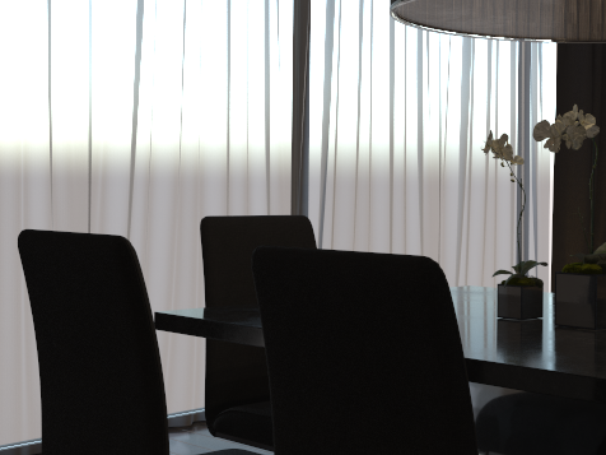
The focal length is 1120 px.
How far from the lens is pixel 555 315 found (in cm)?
230

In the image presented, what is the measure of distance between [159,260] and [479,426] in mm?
2659

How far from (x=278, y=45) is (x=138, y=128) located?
84 centimetres

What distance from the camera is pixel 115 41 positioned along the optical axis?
479 centimetres

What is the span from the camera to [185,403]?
16.5 ft

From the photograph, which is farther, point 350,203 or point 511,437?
point 350,203

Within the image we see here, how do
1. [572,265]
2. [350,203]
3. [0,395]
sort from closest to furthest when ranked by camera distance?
1. [572,265]
2. [0,395]
3. [350,203]

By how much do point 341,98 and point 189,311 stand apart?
3199mm

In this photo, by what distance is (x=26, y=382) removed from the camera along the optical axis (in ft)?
15.0

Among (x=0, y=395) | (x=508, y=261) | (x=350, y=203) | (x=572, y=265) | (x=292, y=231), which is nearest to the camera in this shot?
(x=572, y=265)

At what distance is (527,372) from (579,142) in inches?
22.4

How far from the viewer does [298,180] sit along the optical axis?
547 cm

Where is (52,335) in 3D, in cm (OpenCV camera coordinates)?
(-43, 19, 211)

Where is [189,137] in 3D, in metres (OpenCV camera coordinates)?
(-0.48, -0.40, 5.03)

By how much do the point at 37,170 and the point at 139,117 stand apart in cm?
52

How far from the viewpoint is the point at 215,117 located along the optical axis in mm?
5111

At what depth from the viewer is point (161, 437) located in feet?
6.25

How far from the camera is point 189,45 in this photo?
5024mm

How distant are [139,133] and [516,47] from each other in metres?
2.68

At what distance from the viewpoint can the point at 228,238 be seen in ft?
10.2

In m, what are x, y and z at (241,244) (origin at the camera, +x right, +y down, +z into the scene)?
(-0.16, 0.04, 3.14)

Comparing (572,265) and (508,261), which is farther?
(508,261)

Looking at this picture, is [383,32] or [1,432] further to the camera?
[383,32]
